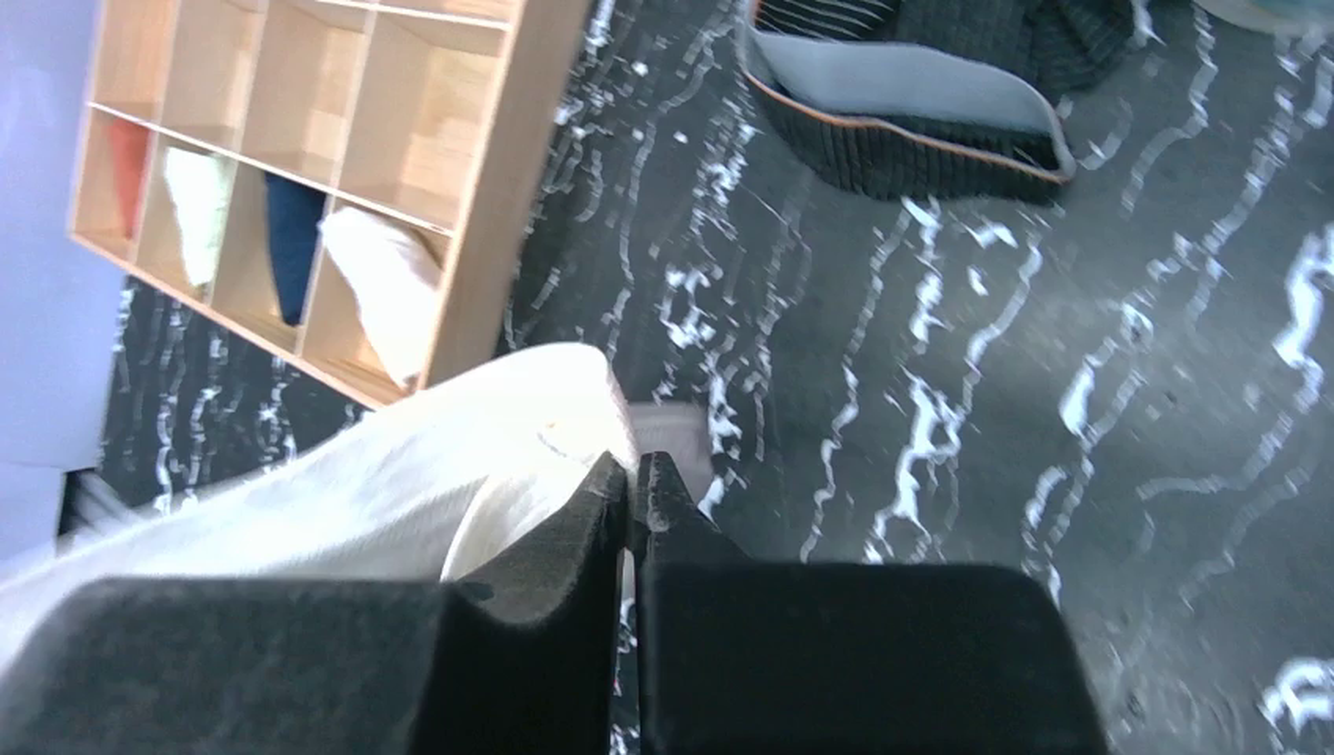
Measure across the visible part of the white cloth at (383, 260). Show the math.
Real span ≈ 9.7 cm
Endpoints: (361, 209), (425, 353)
Span in the image = √((425 - 361)² + (353 - 209)²) = 158 px
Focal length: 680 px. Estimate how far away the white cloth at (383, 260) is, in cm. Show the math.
Distance from the camera = focal length × real span / span in the image = 680 × 9.7 / 158 = 41.7 cm
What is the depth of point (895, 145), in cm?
27.6
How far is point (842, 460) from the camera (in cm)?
32.1
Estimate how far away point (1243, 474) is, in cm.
25.1
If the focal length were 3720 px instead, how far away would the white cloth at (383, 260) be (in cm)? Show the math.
Distance from the camera = focal length × real span / span in the image = 3720 × 9.7 / 158 = 228.4 cm
